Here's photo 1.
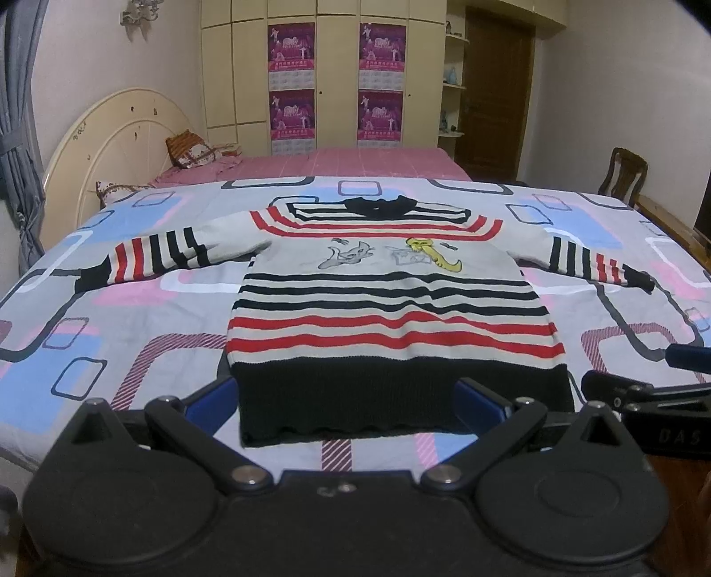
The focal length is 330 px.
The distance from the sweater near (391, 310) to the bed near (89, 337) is 0.42 m.
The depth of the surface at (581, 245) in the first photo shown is 0.59 m.
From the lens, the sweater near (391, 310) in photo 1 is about 0.41 m away.
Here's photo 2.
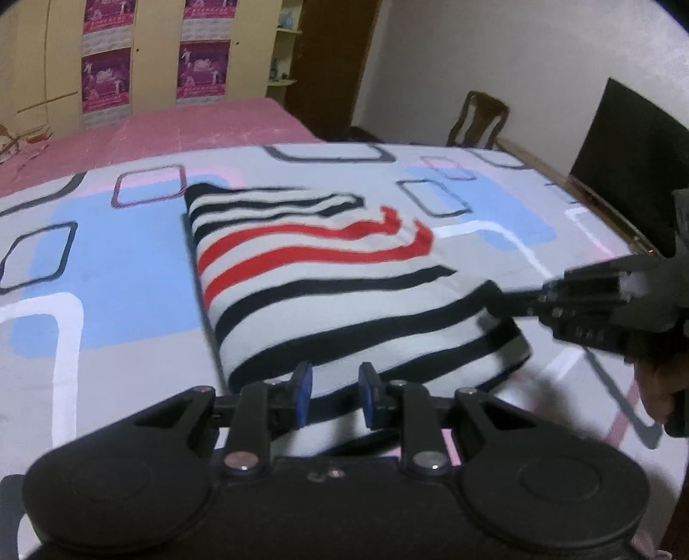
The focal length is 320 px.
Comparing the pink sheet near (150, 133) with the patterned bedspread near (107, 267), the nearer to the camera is the patterned bedspread.
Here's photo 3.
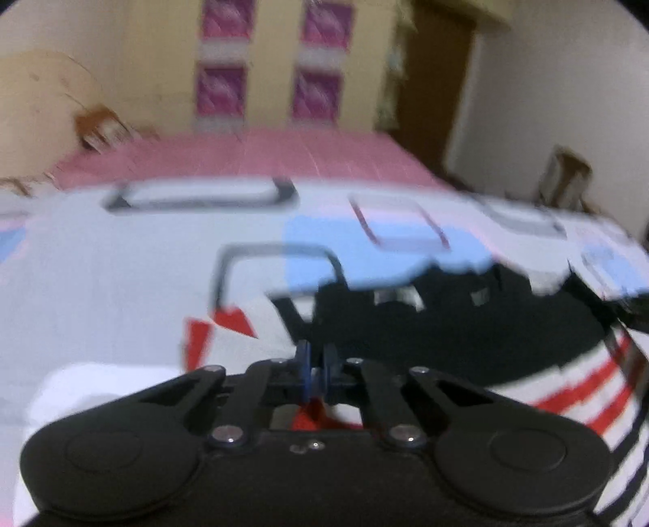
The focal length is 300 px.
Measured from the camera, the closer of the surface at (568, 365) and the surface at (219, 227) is the surface at (568, 365).
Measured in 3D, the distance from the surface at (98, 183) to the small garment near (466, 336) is 1.26 m.
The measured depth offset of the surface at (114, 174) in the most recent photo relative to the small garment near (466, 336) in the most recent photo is 0.81 m.
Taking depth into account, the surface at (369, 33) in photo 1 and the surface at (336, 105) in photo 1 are 0.71 m apart.
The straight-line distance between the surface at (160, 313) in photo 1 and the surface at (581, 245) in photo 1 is 0.80 m.
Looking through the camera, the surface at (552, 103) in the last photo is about 1.67 m away.
